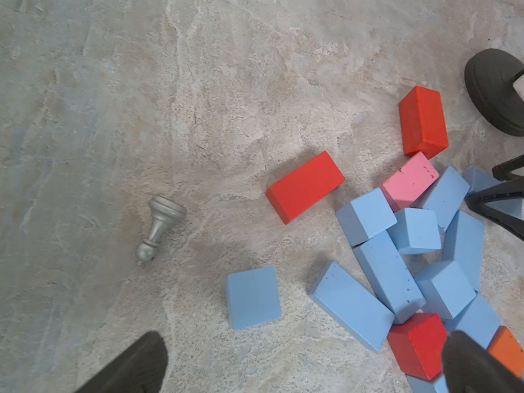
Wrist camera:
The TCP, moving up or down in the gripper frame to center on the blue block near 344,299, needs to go 7.6 centimetres down.
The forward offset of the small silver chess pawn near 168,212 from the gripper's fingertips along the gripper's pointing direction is 9.0 centimetres.
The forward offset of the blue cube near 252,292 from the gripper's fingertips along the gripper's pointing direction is 6.2 centimetres.
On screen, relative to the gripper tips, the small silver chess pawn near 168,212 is higher.
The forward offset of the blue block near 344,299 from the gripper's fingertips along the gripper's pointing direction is 8.2 centimetres.
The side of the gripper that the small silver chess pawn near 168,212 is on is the left.
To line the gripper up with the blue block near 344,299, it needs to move 2.7 centimetres right.
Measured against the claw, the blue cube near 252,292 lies left.
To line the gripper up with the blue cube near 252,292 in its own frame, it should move 3.1 centimetres left and 4.7 centimetres down.
